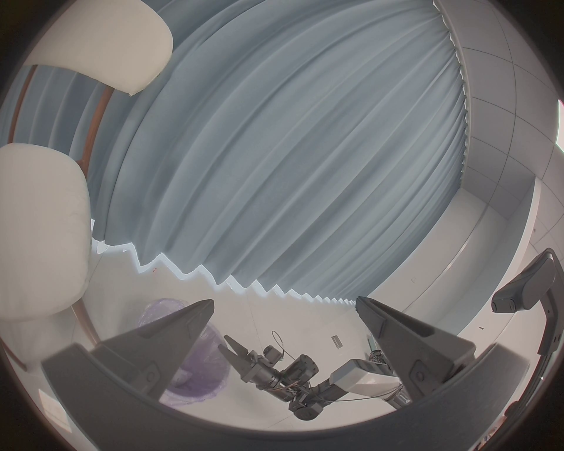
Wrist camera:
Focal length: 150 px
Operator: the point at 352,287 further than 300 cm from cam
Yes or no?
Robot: No.
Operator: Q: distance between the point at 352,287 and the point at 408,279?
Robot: 115.7 cm.
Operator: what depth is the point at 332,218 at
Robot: 83.1 cm.
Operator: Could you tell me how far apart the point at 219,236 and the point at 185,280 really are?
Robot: 29.0 cm.
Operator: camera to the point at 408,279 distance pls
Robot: 183.4 cm.
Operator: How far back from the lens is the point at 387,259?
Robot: 152.4 cm.
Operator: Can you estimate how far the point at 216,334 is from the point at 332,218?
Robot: 75.8 cm.
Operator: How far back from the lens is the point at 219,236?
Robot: 69.3 cm.
